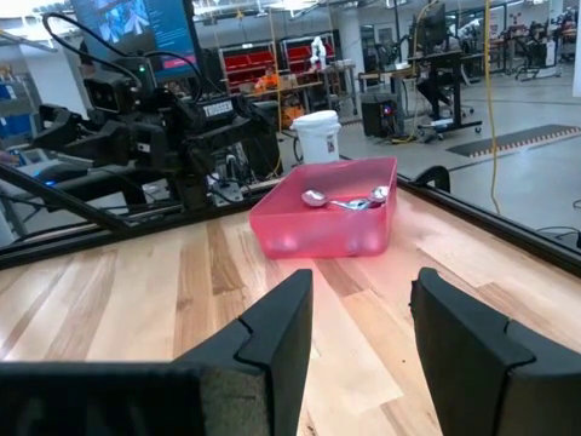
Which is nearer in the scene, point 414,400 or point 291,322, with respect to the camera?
point 291,322

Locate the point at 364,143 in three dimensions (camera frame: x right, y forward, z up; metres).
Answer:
(0.837, 4.334, 0.831)

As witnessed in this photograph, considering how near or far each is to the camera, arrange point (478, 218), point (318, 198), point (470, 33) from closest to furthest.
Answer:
point (478, 218) → point (318, 198) → point (470, 33)

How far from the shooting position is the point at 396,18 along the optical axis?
13.656ft

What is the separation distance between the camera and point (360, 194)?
0.693 meters

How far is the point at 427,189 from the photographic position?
2.003ft

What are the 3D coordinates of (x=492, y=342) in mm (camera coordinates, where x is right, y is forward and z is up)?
(34, 62, -21)

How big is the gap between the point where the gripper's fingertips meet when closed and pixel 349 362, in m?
0.224

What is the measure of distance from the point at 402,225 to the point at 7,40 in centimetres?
456.8

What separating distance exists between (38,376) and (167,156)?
1.966 ft

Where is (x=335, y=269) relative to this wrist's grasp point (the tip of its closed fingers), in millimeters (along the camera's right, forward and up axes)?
(32, 336, -39)

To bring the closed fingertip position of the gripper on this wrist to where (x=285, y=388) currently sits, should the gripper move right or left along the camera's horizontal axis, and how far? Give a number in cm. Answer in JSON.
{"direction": "left", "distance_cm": 2.1}

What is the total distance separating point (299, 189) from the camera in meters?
0.693

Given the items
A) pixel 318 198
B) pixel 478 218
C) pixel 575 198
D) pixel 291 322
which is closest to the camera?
pixel 291 322

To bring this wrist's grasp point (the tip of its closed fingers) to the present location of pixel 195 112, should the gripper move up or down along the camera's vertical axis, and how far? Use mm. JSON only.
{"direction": "up", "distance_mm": 189}

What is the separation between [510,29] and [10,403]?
5808 millimetres

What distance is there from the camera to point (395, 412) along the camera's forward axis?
0.843 feet

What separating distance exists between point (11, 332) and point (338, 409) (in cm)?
37.7

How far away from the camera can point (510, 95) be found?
4648 mm

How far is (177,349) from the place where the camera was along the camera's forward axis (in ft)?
1.198

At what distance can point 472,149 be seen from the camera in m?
3.478

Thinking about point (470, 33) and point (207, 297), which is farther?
point (470, 33)

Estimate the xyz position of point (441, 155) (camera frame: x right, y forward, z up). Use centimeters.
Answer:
(137.1, 345.8, 56.7)

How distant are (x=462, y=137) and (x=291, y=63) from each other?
2034 mm

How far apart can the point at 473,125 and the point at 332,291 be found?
4167 mm

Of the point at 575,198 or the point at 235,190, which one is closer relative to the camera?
the point at 235,190

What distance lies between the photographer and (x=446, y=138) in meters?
3.940
